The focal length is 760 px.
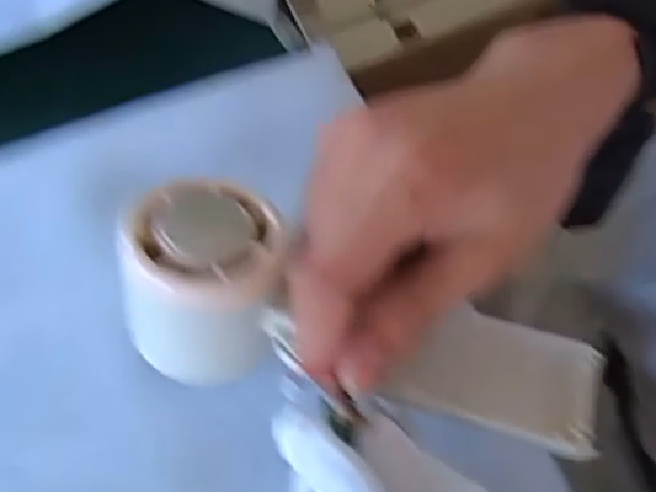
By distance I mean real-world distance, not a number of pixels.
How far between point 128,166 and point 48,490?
0.13 meters

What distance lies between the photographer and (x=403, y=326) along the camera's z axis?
236 mm

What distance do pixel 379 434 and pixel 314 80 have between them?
174 mm

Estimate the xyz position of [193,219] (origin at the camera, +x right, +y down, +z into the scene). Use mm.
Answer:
(-45, -9, 251)

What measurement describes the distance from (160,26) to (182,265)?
164 millimetres

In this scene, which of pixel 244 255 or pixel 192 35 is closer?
pixel 244 255

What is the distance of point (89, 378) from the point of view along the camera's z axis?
0.942 feet

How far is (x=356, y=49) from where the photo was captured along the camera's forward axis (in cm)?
59.9

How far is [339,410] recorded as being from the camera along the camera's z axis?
22.9 centimetres

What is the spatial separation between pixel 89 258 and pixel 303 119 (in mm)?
111

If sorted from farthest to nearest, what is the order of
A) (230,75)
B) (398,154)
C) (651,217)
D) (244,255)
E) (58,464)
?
(651,217) → (230,75) → (58,464) → (244,255) → (398,154)

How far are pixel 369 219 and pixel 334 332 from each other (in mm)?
36

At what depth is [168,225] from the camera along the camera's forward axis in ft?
0.81

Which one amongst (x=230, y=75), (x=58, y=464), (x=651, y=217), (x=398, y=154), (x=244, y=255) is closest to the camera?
(x=398, y=154)

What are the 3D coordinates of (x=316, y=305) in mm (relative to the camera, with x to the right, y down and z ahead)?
(-3, 18, 224)

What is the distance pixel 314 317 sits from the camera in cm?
22.4

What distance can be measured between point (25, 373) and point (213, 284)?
10.1cm

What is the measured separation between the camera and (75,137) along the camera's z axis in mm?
323

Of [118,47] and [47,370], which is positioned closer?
[47,370]

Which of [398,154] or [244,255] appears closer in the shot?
[398,154]

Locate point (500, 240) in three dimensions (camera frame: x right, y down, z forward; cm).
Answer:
(5.5, -0.2, 24.5)

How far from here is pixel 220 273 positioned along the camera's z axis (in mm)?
240

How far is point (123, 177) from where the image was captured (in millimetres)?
318
